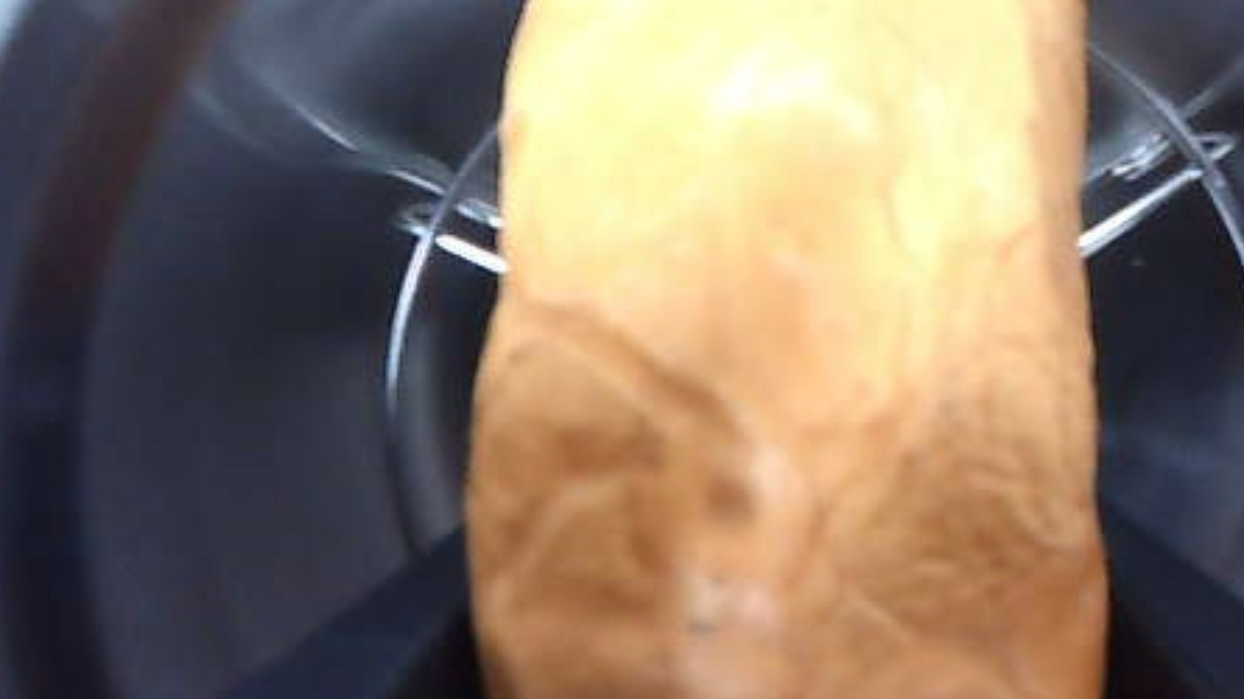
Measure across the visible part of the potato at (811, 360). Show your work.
Actual span ≈ 4.3 cm
Endpoints: (482, 360), (1094, 360)
Apparent span = 1094 − 482 = 612 px
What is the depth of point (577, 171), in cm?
8.5
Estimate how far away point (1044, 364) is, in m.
0.085
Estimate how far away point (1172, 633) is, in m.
0.089
